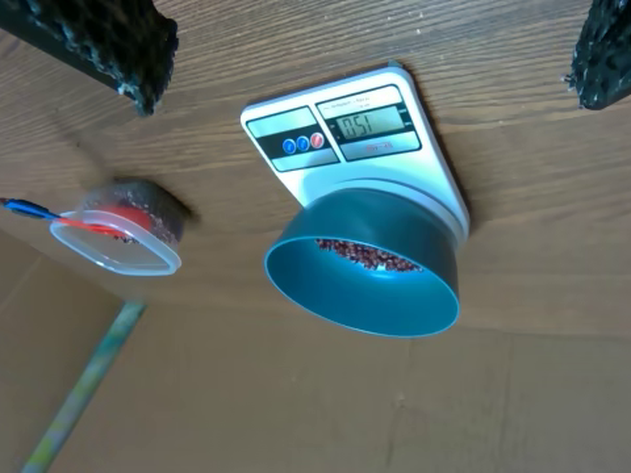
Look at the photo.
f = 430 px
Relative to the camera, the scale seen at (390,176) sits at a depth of 34.7 cm.
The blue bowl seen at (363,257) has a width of 13.6 cm.
